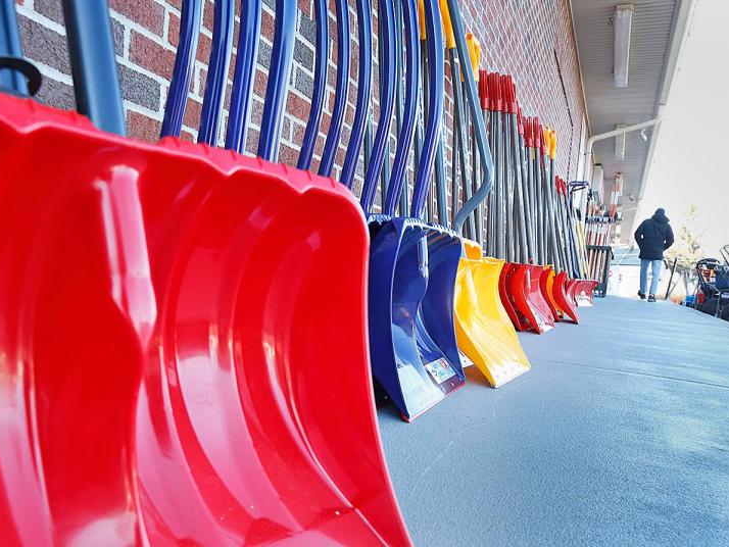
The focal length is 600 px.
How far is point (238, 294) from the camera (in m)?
1.102
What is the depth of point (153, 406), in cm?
96.9
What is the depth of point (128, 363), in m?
0.780
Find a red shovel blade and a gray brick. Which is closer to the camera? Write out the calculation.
Red shovel blade: at (530, 299), depth ≈ 358.5 cm
Gray brick: at (44, 45), depth ≈ 133.4 cm
Comparison: 133.4 < 358.5
Closer to the camera: gray brick
